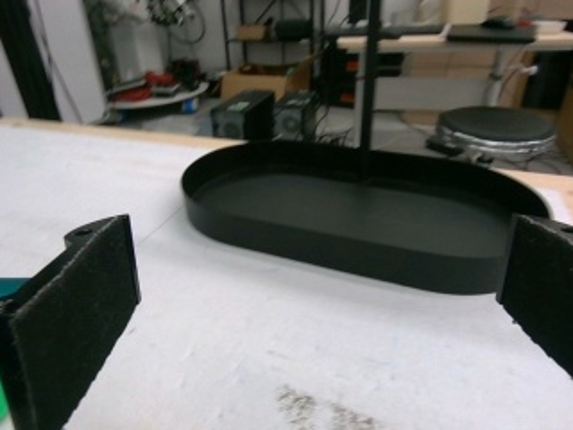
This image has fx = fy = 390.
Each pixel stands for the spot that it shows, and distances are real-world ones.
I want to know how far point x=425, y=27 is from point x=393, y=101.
Roughly 79.9 centimetres in a straight line.

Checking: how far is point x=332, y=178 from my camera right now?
I'd estimate 39.8 centimetres.

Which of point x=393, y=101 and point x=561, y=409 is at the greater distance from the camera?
That would be point x=393, y=101.

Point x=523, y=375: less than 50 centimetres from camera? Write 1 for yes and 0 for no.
1

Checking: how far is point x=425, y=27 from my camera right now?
Somewhere near 142.8 centimetres.

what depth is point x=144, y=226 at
Depth: 33.0 centimetres.

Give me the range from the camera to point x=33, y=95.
Approximately 131.2 centimetres.

